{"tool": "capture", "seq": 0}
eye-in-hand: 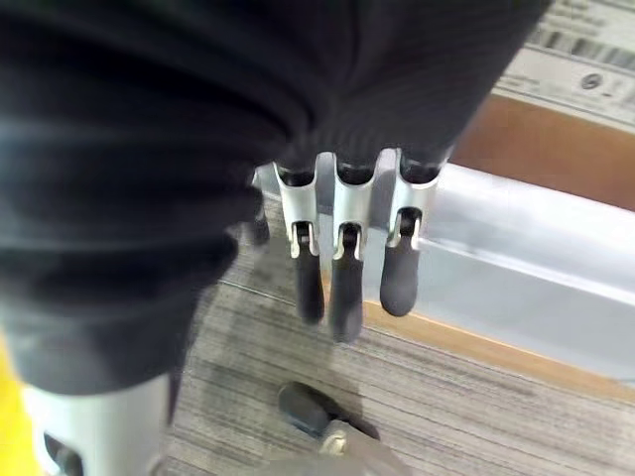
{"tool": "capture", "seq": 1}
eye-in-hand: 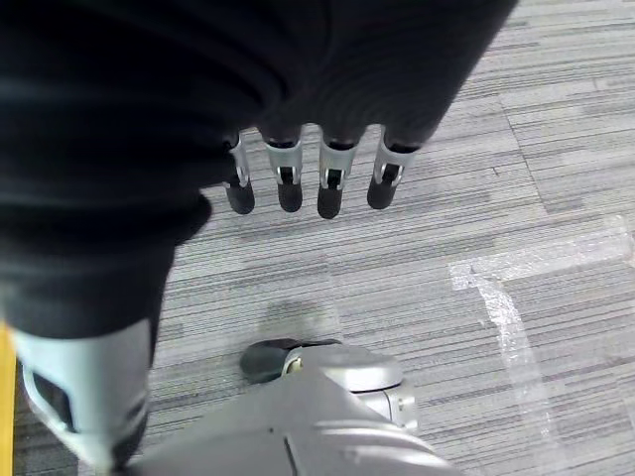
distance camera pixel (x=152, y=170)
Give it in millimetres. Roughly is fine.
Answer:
Roughly 69 millimeters from the viewpoint.
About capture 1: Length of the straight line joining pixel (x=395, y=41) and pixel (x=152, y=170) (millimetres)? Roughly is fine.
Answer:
I get 60 millimeters.
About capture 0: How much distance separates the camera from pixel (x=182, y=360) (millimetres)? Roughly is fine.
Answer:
Its depth is about 88 millimeters.
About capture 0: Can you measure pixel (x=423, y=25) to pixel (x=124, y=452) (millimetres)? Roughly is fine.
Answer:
Straight line: 119 millimeters.
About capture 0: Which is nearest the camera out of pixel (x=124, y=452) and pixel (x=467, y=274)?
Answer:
Pixel (x=124, y=452).
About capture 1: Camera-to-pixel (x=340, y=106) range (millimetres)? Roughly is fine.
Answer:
The depth is 86 millimeters.
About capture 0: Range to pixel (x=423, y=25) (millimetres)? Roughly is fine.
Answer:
Around 58 millimeters.
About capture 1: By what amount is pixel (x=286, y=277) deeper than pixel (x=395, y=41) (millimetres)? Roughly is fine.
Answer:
Close to 486 millimeters.
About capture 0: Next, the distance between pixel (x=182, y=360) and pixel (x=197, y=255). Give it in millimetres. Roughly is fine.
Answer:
About 33 millimeters.
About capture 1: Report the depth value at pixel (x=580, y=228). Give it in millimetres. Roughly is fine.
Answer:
Depth: 540 millimeters.
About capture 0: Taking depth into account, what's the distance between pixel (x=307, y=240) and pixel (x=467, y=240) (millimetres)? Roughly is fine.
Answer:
It's about 82 millimeters.
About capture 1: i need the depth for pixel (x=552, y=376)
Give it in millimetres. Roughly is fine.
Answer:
500 millimeters from the camera.
